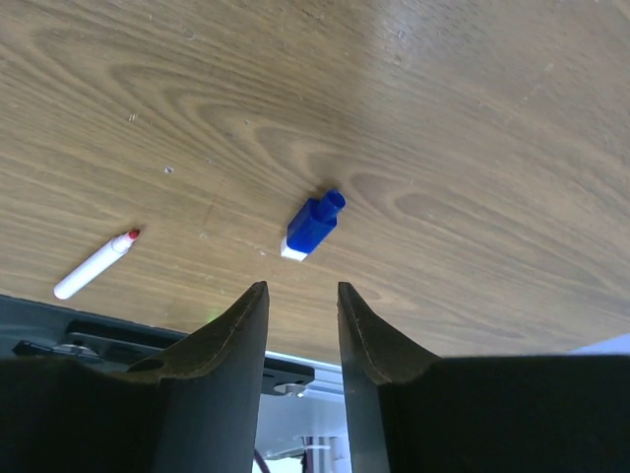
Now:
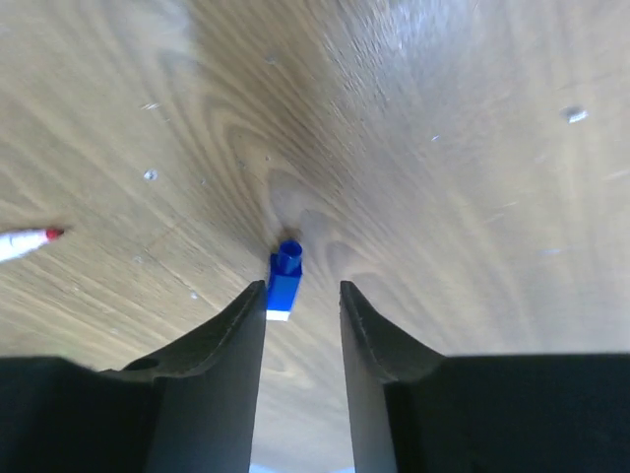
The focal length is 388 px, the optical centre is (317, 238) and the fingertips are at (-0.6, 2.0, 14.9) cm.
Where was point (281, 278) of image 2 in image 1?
[319, 225]
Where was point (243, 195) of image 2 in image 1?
[247, 160]
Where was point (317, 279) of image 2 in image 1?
[359, 212]
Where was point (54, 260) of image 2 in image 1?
[151, 251]
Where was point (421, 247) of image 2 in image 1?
[456, 152]
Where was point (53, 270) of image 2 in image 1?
[155, 257]
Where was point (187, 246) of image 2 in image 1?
[231, 216]
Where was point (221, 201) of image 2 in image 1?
[233, 171]
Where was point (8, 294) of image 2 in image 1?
[140, 280]
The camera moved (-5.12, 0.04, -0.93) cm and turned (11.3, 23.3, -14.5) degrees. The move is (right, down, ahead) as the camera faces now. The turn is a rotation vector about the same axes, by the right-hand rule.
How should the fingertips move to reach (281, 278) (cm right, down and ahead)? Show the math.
Same point in image 1: (319, 225)
Lens distortion: small
Corrected for the turn = (319, 225) rotated by (-11.3, -23.3, 14.5) degrees = (146, 284)
Shift in x = 146 − 281 = -135 px
Pixels from centre = 146 − 317 = -171 px
Depth = (focal length × move right − pixels from centre × move ahead) ÷ shift = (388 × (-5.12) − (-171) × (-0.93)) ÷ (-135) = (-1986.56 − 159.03) ÷ (-135) = -2145.59 ÷ (-135) = 15.9 cm
Right of the camera = (x − centre x) × depth ÷ focal length = (281 − 317) × 15.9 ÷ 388 = -1.5 cm
Down from the camera = (y − centre y) × depth ÷ focal length = (278 − 238) × 15.9 ÷ 388 = 1.6 cm
From the fingertips = (right, down, depth) − fingertips = (-1.5, 1.6, 15.9) − (-0.6, 2.0, 14.9) = (-0.9, -0.4, 1.0) cm
Would closing now pinch that exact spot? maybe
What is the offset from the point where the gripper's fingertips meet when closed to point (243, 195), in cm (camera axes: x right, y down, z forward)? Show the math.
Same point in image 1: (247, 160)
Lens distortion: small
Corrected for the turn = (247, 160) rotated by (-11.3, -23.3, 14.5) degrees = (83, 193)
Shift in x = 83 − 243 = -160 px
Pixels from centre = 83 − 317 = -234 px
Depth = (focal length × move right − pixels from centre × move ahead) ÷ shift = (388 × (-5.12) − (-234) × (-0.93)) ÷ (-160) = (-1986.56 − 217.62) ÷ (-160) = -2204.18 ÷ (-160) = 13.8 cm
Right of the camera = (x − centre x) × depth ÷ focal length = (243 − 317) × 13.8 ÷ 388 = -2.6 cm
Down from the camera = (y − centre y) × depth ÷ focal length = (195 − 238) × 13.8 ÷ 388 = -1.5 cm
From the fingertips = (right, down, depth) − fingertips = (-2.6, -1.5, 13.8) − (-0.6, 2.0, 14.9) = (-2.0, -3.5, -1.1) cm
Would closing now pinch that exact spot? no
